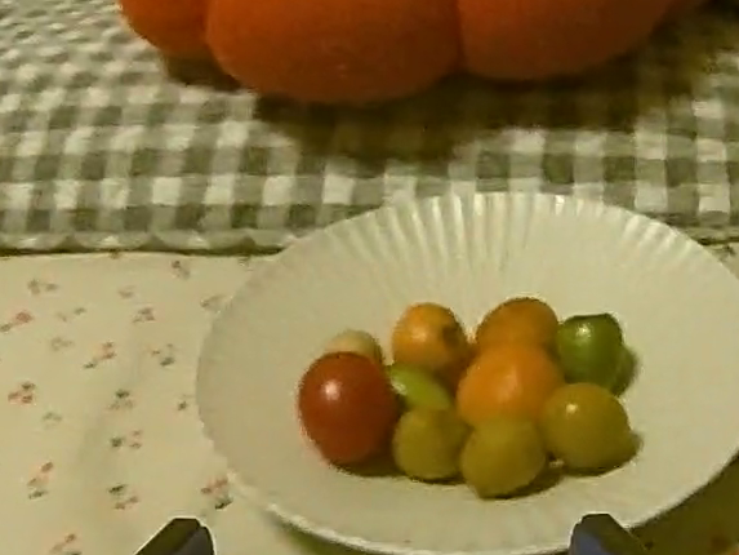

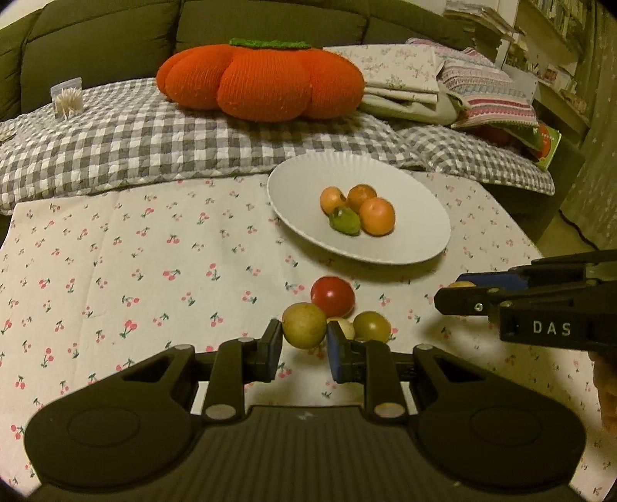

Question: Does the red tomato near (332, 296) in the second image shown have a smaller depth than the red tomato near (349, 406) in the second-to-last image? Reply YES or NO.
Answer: YES

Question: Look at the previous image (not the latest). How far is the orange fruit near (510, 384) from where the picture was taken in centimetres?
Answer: 33.7

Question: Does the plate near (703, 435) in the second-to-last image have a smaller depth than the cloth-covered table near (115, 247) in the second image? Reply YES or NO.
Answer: NO

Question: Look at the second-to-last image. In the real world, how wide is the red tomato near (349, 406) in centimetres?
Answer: 3.4

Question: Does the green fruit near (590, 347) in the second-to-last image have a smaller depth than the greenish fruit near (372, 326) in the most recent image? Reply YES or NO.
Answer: NO

